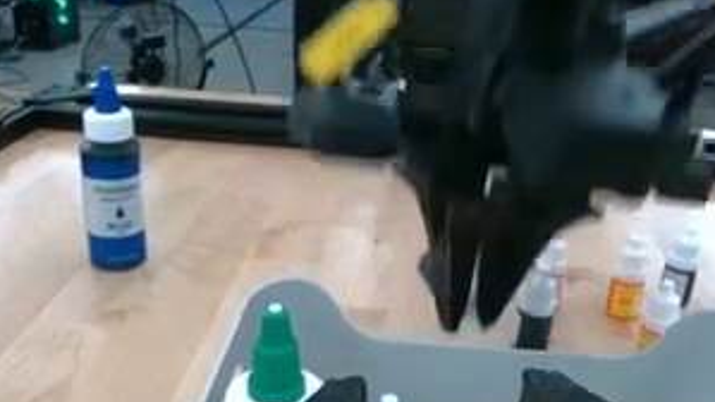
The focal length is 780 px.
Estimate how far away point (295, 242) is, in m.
0.511
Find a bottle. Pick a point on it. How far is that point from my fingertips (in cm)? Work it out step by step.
Where the fingertips would meet: pixel (437, 391), depth: about 11.0 cm
Bottle: pixel (111, 149), depth: about 43.1 cm
Forward = object depth - fingertip depth = 43.1 - 11.0 = 32.1 cm
Right of the fingertips: about -15.2 cm
Down from the fingertips: about -7.8 cm
Total distance = sqrt(forward^2 + right^2 + down^2) = sqrt(32.1^2 + (-15.2)^2 + (-7.8)^2) = 36.4 cm
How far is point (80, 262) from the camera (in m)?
0.468
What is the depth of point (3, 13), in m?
3.751
